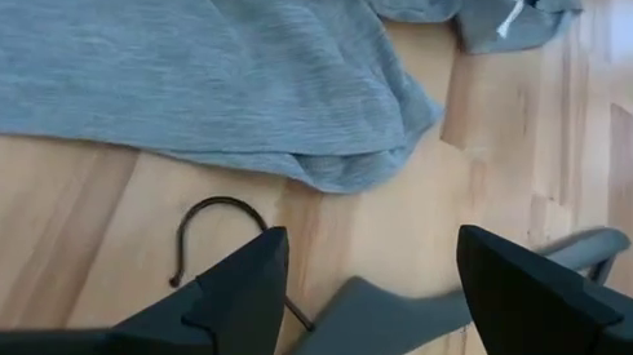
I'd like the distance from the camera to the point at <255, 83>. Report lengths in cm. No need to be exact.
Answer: approx. 22cm
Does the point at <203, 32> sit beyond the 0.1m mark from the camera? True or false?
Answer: true
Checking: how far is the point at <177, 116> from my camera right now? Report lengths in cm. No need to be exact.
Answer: approx. 20cm
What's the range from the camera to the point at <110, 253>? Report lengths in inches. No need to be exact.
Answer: approx. 7in
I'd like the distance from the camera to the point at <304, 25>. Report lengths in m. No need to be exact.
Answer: approx. 0.22m
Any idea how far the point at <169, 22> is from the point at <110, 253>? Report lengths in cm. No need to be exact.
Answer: approx. 11cm
